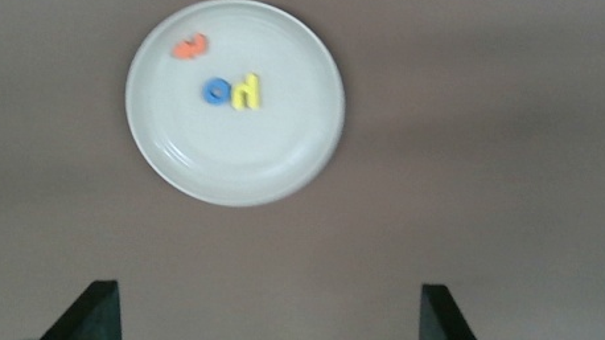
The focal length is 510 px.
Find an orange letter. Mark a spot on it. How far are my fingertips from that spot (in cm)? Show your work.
Where the fingertips would meet: pixel (274, 295), depth ~ 16.4 cm
Orange letter: pixel (189, 45), depth ~ 46.7 cm
Ahead = object depth - fingertip depth = 46.7 - 16.4 = 30.3 cm
Right of the fingertips ~ -9.8 cm
Down from the fingertips ~ -11.8 cm
Distance = sqrt(ahead**2 + right**2 + down**2) = sqrt(30.3**2 + (-9.8)**2 + (-11.8)**2) = 34.0 cm
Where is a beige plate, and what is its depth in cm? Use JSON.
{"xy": [280, 154], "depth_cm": 51.1}
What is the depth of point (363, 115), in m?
0.506
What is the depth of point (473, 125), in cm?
51.5
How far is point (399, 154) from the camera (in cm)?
52.1
